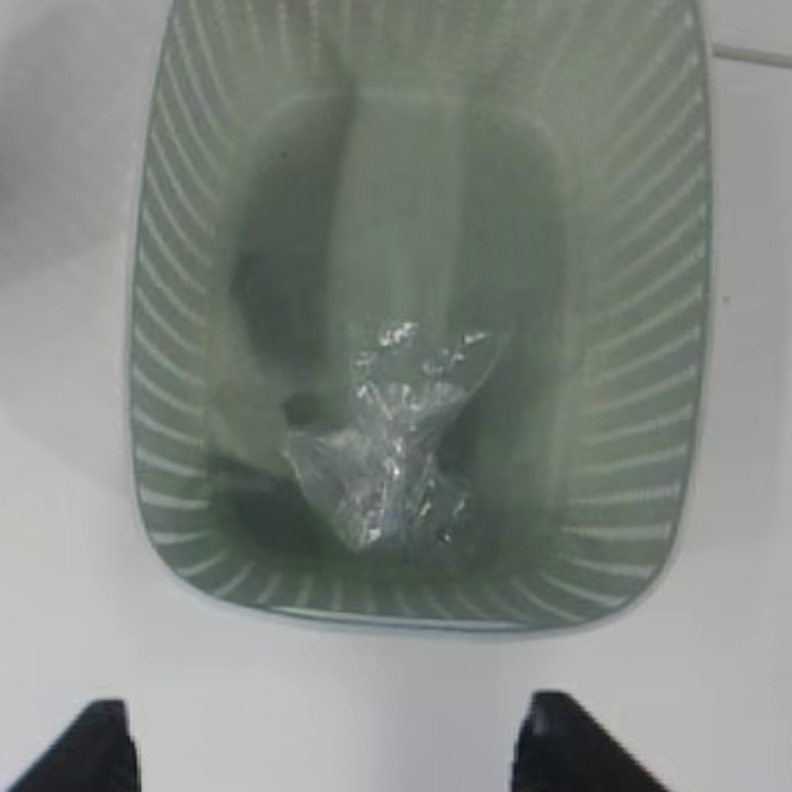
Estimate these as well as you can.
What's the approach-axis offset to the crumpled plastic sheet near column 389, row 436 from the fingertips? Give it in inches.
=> 8.7 inches
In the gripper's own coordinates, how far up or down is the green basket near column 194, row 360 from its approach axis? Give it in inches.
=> 1.4 inches down
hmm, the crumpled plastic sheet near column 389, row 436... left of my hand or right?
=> right
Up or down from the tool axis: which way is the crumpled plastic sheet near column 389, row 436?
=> down
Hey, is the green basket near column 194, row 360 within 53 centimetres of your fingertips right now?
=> yes
